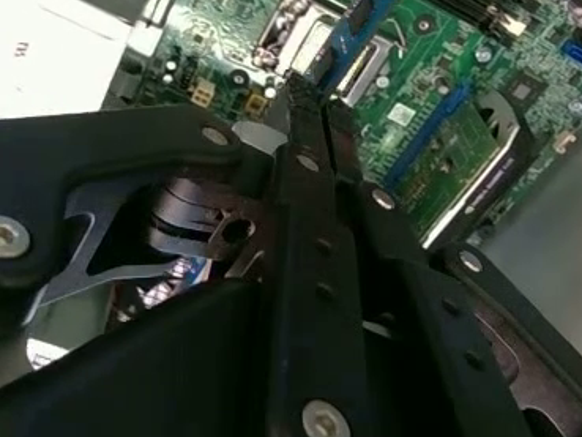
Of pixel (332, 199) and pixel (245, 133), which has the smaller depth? pixel (332, 199)
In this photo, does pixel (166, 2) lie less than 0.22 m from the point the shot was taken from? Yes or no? no
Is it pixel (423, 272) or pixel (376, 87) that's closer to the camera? pixel (423, 272)
